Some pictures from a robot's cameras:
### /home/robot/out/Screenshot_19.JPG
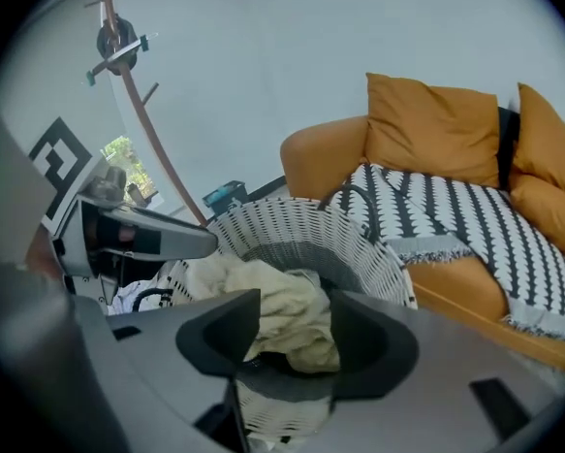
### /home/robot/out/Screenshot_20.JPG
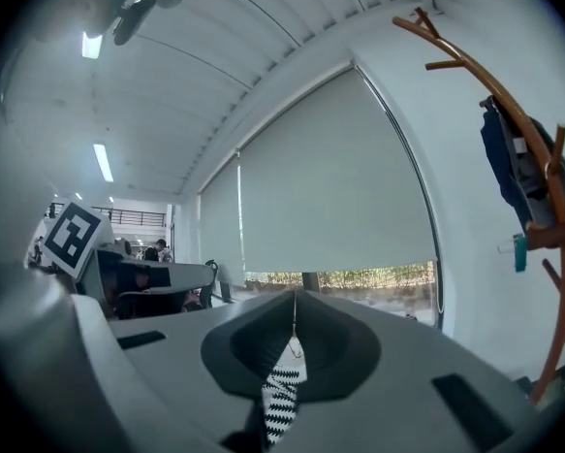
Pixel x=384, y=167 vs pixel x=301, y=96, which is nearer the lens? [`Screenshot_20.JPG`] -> Pixel x=384, y=167.
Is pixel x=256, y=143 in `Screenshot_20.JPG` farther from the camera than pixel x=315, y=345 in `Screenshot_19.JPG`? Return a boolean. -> True
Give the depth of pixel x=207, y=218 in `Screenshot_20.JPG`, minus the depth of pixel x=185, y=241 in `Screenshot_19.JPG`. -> 241.1 cm.
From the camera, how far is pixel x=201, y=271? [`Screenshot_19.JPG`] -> 27.9 cm.
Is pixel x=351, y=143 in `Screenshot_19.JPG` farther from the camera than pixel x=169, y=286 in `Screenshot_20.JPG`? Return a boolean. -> True
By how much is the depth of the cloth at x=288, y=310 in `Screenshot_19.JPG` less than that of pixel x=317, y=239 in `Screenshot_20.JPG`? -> 78.1 cm.
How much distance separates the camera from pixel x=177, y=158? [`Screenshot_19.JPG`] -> 76.9 cm.
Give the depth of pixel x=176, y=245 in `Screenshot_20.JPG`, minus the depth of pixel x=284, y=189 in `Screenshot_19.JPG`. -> 231.2 cm.
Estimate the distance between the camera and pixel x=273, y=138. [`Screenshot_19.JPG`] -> 108.4 cm.
